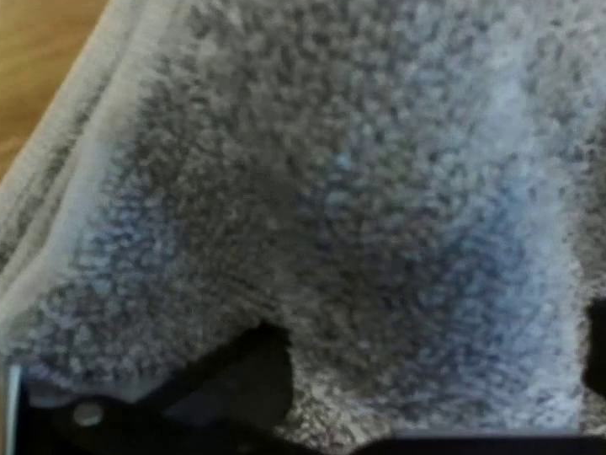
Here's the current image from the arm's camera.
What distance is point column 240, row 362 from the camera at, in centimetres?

~12.4 centimetres

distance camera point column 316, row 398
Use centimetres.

~14.6 centimetres

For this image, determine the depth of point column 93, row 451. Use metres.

~0.091 metres

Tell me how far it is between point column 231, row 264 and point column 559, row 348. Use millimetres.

~78 millimetres

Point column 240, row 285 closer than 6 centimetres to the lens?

No

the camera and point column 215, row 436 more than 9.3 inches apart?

No

